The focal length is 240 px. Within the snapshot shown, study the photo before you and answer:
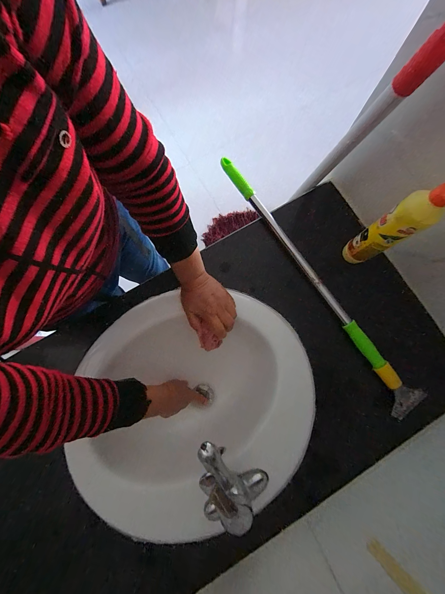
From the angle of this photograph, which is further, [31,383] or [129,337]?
[129,337]

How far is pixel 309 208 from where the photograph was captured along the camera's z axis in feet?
1.91

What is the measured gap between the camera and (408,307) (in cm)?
51.7

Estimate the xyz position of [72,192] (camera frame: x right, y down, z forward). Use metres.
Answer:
(-0.134, -0.093, 0.216)

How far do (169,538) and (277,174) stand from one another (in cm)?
220.6

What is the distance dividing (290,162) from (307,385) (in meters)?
1.92

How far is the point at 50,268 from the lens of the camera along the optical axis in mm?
235

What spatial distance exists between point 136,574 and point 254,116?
104.82 inches

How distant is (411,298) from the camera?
1.696ft

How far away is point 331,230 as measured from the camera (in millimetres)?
575

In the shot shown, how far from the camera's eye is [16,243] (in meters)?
0.20

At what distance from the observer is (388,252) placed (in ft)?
1.68

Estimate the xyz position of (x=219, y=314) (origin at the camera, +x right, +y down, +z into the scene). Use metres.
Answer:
(-0.005, 0.033, 0.459)

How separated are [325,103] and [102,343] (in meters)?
2.15

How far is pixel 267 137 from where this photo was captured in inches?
78.40

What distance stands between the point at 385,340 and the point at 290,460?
32.1 centimetres

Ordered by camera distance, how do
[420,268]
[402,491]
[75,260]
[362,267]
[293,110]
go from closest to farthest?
[75,260]
[402,491]
[420,268]
[362,267]
[293,110]

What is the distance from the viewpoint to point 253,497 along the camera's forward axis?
1.379ft

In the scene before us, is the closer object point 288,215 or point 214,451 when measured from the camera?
point 214,451

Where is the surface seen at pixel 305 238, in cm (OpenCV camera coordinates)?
(20.4, -14.5, 59.9)

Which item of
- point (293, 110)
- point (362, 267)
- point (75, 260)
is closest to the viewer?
point (75, 260)

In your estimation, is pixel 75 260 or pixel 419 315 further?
pixel 419 315

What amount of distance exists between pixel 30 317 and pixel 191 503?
42.2cm
